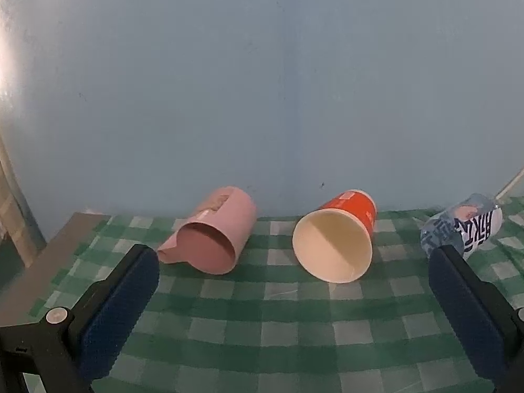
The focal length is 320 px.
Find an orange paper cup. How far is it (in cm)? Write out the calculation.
Location: (338, 241)
Endpoints: (293, 231), (372, 239)
Size in pixels = √((372 − 293)² + (239 − 231)²) = 79 px
Physical size ≈ 8.6 cm
Depth = focal length × physical size ÷ size in pixels = 320 × 8.6 ÷ 79 = 34.8 cm
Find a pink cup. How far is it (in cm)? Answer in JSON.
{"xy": [213, 237], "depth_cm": 35.0}
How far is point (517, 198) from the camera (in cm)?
46.5
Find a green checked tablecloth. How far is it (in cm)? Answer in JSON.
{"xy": [283, 329], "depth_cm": 27.8}
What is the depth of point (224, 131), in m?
0.419
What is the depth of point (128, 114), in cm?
40.3
